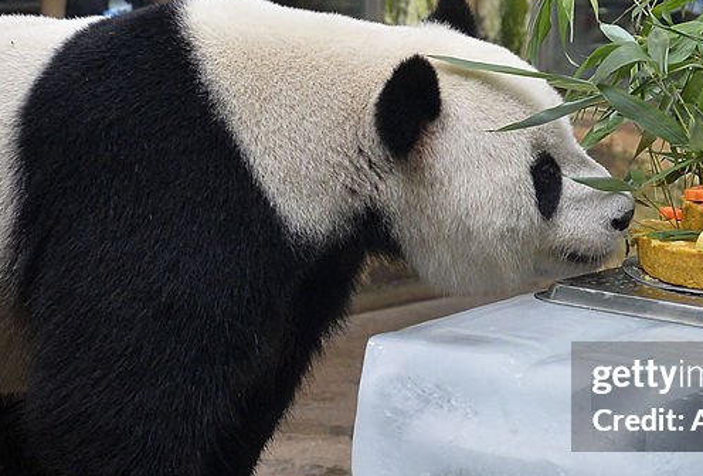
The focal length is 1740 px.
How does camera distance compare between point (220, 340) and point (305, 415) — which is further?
point (305, 415)

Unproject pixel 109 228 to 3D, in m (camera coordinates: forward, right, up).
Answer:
(3.48, -0.48, 0.02)

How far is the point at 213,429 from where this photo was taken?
3.50 metres

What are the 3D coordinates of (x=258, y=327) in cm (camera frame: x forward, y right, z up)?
(350, -19, -18)

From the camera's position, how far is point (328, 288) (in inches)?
149

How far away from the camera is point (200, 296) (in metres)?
3.42

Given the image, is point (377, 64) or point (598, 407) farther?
point (377, 64)

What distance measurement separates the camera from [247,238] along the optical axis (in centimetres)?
345

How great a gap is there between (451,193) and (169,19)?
2.29 feet

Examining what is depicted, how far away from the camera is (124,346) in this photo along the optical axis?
3.43 metres

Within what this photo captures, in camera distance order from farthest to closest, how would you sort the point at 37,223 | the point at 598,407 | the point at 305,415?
the point at 305,415, the point at 37,223, the point at 598,407

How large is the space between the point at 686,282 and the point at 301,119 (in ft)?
2.75

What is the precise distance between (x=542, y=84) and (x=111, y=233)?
97 centimetres

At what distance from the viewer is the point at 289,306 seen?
3621 mm

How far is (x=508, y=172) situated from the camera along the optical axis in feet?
11.7

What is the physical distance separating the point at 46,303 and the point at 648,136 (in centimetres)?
126

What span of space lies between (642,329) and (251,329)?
0.78m

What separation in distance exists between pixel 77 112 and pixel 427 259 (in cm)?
79

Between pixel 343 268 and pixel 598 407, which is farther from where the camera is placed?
pixel 343 268

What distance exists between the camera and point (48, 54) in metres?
3.80

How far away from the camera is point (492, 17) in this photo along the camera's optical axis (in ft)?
25.9

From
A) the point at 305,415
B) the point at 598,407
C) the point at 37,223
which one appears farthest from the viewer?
the point at 305,415

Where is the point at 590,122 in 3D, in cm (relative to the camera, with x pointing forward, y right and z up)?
(778, 107, 52)
